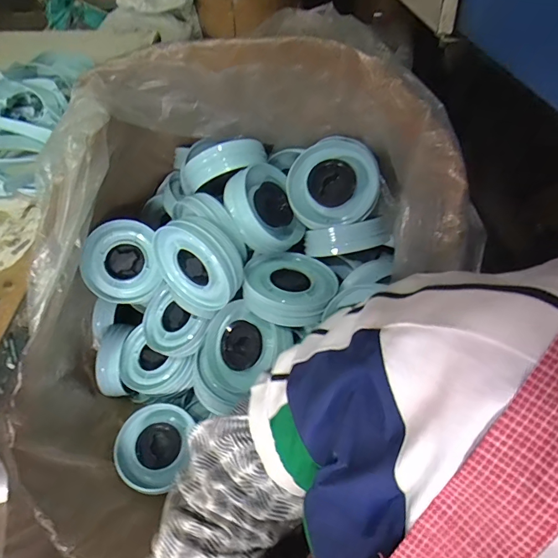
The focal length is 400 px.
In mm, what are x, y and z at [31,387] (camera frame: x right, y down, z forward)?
(-326, 143, 522)

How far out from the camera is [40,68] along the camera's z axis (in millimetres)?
893

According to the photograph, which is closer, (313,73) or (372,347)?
(372,347)

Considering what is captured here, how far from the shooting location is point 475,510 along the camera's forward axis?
16.3cm

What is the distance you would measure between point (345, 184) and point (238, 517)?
0.460 m

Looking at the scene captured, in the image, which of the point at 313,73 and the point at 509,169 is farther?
the point at 509,169

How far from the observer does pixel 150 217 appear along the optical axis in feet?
2.777

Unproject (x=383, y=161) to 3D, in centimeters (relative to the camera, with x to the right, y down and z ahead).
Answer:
(16.2, -18.2, 61.7)

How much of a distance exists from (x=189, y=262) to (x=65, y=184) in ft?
0.592

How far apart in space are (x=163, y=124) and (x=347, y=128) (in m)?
0.275

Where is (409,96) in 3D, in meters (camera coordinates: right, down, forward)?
(0.155, -0.217, 0.469)

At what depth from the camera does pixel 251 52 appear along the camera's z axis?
21.29 inches

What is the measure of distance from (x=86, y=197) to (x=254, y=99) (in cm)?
28.4

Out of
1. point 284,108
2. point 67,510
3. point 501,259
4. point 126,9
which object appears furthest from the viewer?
point 126,9

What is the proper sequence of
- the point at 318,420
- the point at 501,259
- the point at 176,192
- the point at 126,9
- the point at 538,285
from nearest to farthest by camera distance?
the point at 538,285, the point at 318,420, the point at 176,192, the point at 501,259, the point at 126,9

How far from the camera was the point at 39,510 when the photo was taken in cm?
49.9

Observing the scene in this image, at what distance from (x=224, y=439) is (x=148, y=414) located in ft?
1.345

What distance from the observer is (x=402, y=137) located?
53.6cm

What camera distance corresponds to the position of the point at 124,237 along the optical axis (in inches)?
25.83

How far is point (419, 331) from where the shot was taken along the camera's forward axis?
17.6 centimetres

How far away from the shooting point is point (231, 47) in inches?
20.84

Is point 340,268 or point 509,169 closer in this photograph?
point 340,268

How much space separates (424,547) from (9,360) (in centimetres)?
47.3
